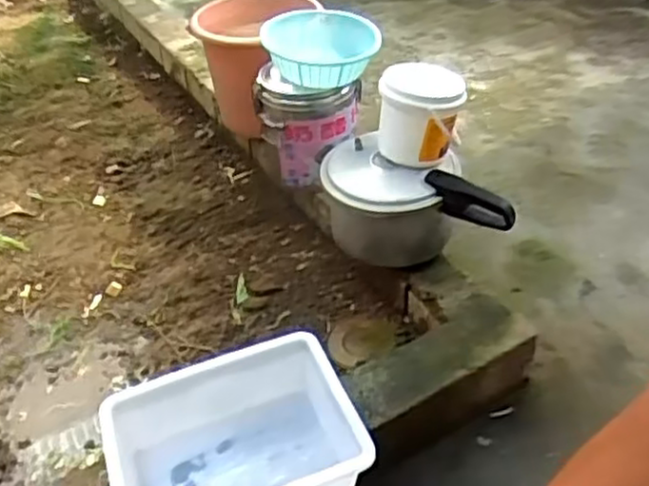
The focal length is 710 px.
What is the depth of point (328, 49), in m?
1.667
